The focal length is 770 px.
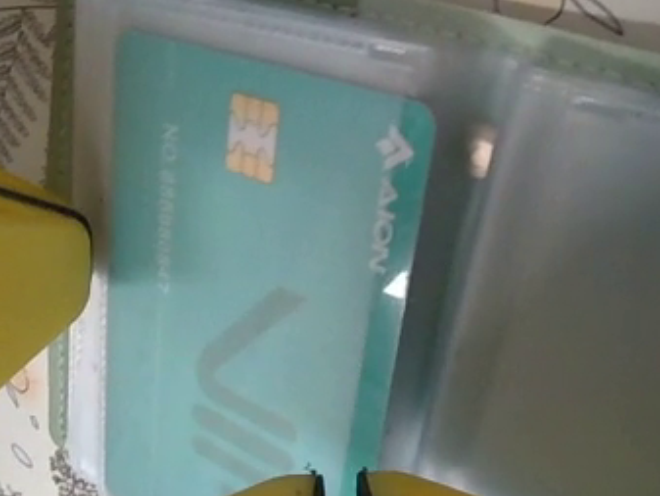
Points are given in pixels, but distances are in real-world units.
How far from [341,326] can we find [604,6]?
0.167 ft

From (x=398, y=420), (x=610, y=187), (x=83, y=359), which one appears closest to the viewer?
(x=610, y=187)

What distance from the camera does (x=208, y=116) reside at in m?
0.107

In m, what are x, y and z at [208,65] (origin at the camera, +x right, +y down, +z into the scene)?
(-0.017, -0.025, 0.105)

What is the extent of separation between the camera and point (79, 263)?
4.75 inches

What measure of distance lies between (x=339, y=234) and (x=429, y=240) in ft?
0.040

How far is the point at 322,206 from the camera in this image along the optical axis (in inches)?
3.91

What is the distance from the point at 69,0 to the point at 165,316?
0.060 meters

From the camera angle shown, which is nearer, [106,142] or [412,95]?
[412,95]

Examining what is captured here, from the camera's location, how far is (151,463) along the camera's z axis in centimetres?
13.4

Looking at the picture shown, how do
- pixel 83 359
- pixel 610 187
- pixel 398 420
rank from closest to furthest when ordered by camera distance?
pixel 610 187, pixel 398 420, pixel 83 359

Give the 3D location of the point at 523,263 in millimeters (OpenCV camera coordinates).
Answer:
(23, 2, 90)

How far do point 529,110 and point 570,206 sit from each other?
0.038 ft

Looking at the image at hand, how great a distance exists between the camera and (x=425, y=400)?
0.102 metres

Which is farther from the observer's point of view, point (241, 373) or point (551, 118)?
point (241, 373)

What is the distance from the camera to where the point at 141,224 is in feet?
0.397

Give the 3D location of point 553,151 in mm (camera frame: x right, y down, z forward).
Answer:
(25, -11, 84)

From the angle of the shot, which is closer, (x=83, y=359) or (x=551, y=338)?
(x=551, y=338)

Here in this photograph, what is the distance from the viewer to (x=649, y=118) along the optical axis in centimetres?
7.9

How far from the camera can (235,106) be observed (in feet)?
0.341

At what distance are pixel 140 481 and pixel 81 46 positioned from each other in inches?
2.98

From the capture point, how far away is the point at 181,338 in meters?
0.122

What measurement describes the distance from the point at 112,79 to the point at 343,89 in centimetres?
4.3
